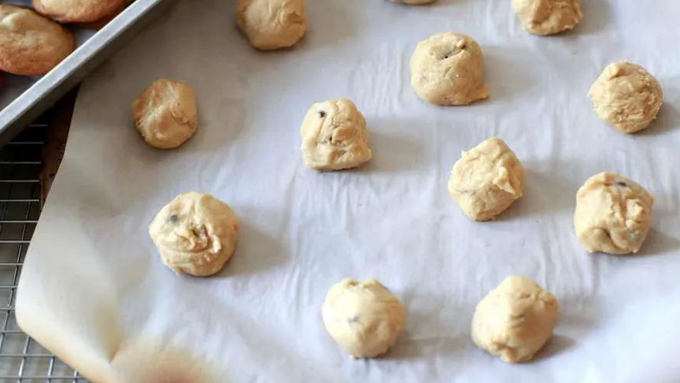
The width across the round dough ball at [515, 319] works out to 3.8 cm.
